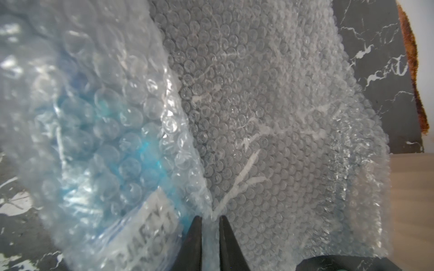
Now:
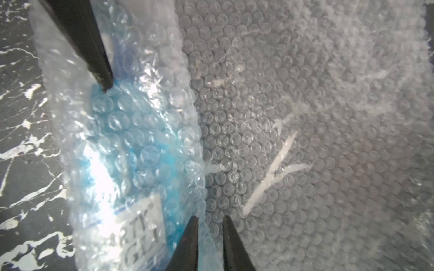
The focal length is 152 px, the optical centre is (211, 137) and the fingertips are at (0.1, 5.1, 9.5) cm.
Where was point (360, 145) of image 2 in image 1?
[303, 163]
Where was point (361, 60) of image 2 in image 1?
[310, 95]
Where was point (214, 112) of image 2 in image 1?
[194, 125]
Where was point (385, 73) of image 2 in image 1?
[325, 107]
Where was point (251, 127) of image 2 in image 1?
[224, 141]
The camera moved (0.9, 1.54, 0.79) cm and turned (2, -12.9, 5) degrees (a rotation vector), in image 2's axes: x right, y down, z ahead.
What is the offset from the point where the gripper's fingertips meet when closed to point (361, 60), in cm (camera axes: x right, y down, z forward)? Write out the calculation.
Match in image 1: (310, 95)
Lens distortion: small, but non-square pixels can throw off triangulation
Depth by eye ~ 13.8 cm
Right of the camera ~ 13.7 cm
Down from the camera ~ -6.5 cm
Offset = (right, down, depth) - fingertips = (13.7, -6.5, 13.8) - (0.1, 5.1, 9.5) = (13.6, -11.6, 4.3) cm
Would closing now pinch that exact spot? no
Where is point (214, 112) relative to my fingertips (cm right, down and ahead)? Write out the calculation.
Match in image 1: (194, 125)
Lens distortion: small
With the camera's turn undone = (194, 125) rotated by (-2, 12.9, -5) degrees = (228, 130)
Disparity in y = 130 - 112 = 18 px
Pixels from centre = 130 - 137 = -7 px
Depth = (focal length * move down - pixels from centre * move ahead) / disparity = (152 * 1.54 - (-7) * 0.79) / 18 = (234.08 - (-5.53)) / 18 = 239.61 / 18 = 13.3 cm
Right of the camera ~ 0.3 cm
Down from the camera ~ -2.0 cm
Offset = (right, down, depth) - fingertips = (0.3, -2.0, 13.3) - (0.1, 5.1, 9.5) = (0.2, -7.1, 3.8) cm
Would closing now pinch that exact spot? no
